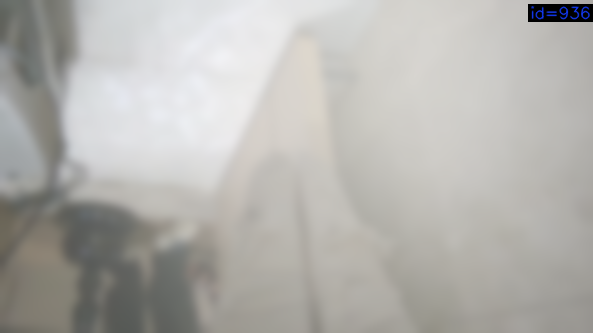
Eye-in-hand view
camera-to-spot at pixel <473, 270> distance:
46.0cm.
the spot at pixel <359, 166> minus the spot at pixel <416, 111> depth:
15.5cm.
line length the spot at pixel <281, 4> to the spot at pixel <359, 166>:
31.1cm.
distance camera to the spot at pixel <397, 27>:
64.2cm.
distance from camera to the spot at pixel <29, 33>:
45.4cm.
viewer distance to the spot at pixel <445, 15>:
53.2cm.
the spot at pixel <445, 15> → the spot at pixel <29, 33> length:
51.7cm.
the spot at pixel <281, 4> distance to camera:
67.7cm.
